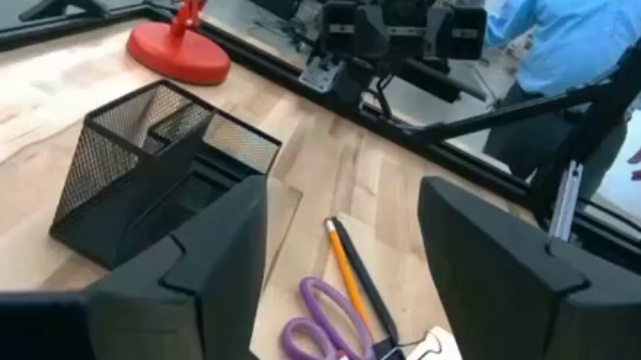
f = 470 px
In this wrist-cam shot, is the dark pen on the left or the right side of the fingers? right
Along the approach vector, what's the offset from the TCP to the dark pen in mm? Just the number. 272
What translation, sideways and vertical only, points the jaws at the purple-handled scissors in mm? 1 to the left, then 212 down
How much up or down, in tool terms, separates the jaws' aim from the dark pen in mm? 223 down
